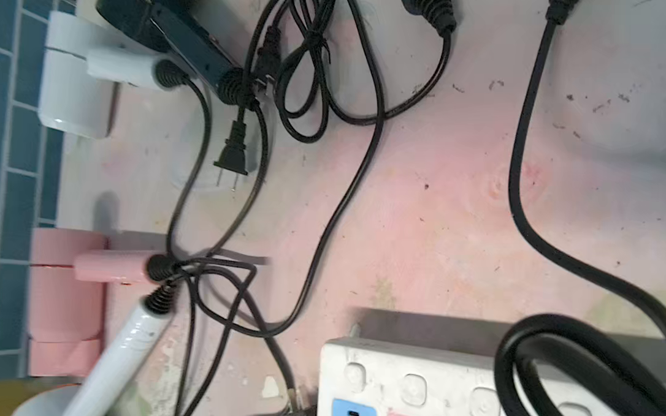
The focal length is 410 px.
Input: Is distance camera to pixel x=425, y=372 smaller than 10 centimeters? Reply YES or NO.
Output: NO
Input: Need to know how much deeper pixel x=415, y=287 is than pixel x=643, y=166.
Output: 7.4 centimeters
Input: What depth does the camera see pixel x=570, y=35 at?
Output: 22.0 centimeters
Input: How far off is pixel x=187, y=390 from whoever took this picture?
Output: 40.8 centimeters
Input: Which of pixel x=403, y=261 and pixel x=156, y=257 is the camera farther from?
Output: Pixel x=156, y=257
